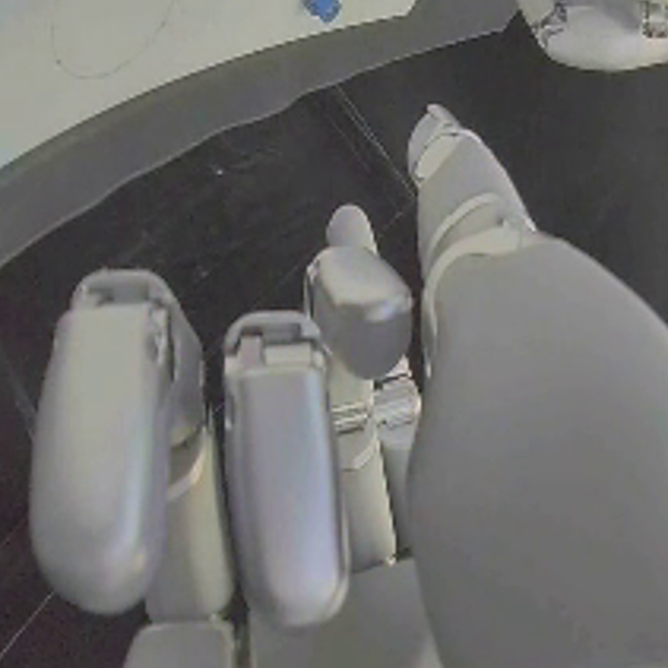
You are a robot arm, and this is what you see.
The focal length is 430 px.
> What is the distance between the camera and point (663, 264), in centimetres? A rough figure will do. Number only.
87
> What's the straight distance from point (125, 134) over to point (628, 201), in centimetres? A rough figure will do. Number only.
106
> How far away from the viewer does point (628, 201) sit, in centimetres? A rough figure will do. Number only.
86
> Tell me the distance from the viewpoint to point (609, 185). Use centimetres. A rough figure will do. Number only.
87
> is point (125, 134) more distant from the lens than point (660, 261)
No
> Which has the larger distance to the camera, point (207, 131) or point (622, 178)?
point (622, 178)
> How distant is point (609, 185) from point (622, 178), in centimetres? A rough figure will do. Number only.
4
